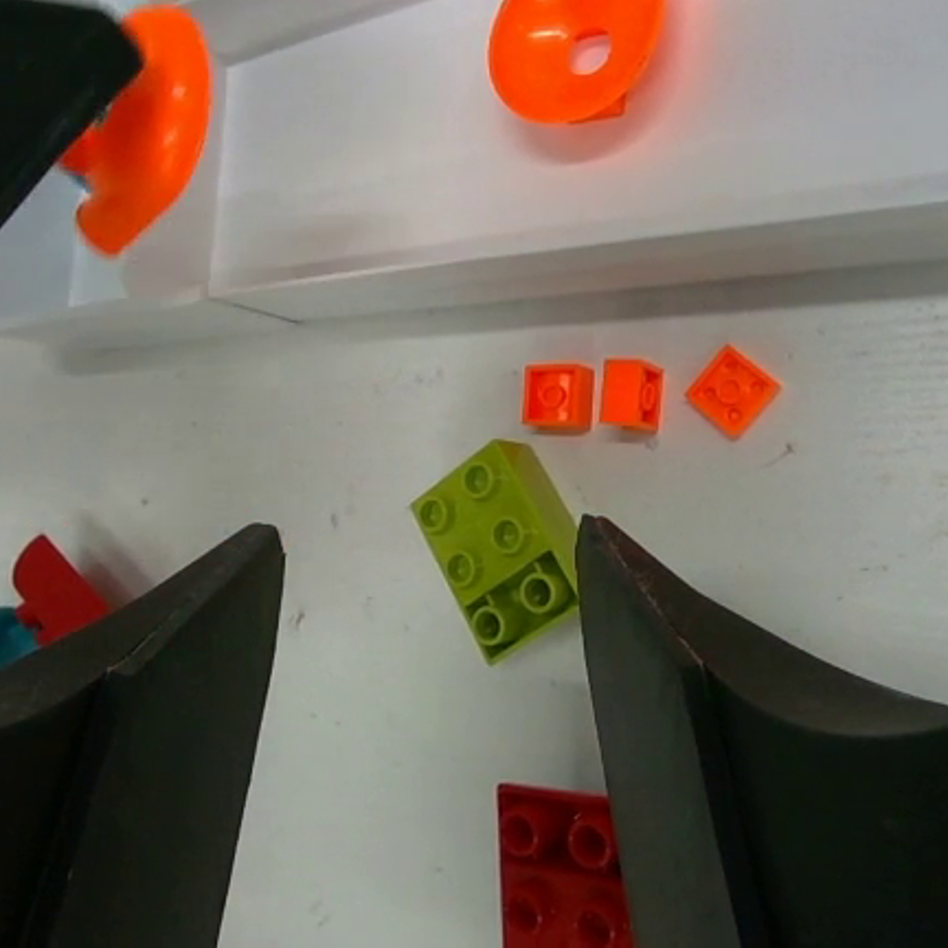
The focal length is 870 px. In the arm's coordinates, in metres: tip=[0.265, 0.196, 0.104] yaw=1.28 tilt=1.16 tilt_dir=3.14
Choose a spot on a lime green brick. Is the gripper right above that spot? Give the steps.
Lime green brick: at (494, 521)
Going straight down, the gripper lands at: (623, 557)
Offset right in the image ≈ -0.025 m
Offset up in the image ≈ 0.009 m
Image right, in the arm's axes = (cos(yaw), sin(yaw)) = (cos(1.28), sin(1.28)) = (0.287, 0.958)
Image up, in the arm's axes = (-sin(yaw), cos(yaw)) = (-0.958, 0.287)
Move = offset right × image right + offset up × image up = -0.025 × (0.287, 0.958) + 0.009 × (-0.958, 0.287) = (-0.016, -0.021) m
Target = tip + move = (0.265, 0.196) + (-0.016, -0.021) = (0.249, 0.175) m
Distance to move = √((-0.016)² + (-0.021)²) = 0.026 m
Lined up (within 0.02 m)? 0.026 ≥ 0.02, so no
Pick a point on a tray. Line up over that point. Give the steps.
Tray: at (889, 80)
Going straight down, the gripper lands at: (623, 557)
Offset right in the image ≈ 0.072 m
Offset up in the image ≈ 0.101 m
Image right, in the arm's axes = (cos(yaw), sin(yaw)) = (cos(1.28), sin(1.28)) = (0.287, 0.958)
Image up, in the arm's axes = (-sin(yaw), cos(yaw)) = (-0.958, 0.287)
Move = offset right × image right + offset up × image up = 0.072 × (0.287, 0.958) + 0.101 × (-0.958, 0.287) = (-0.076, 0.098) m
Target = tip + move = (0.265, 0.196) + (-0.076, 0.098) = (0.189, 0.294) m
Distance to move = √((-0.076)² + 0.098²) = 0.124 m
Lined up already (within 0.02 m)? 0.124 ≥ 0.02, so no
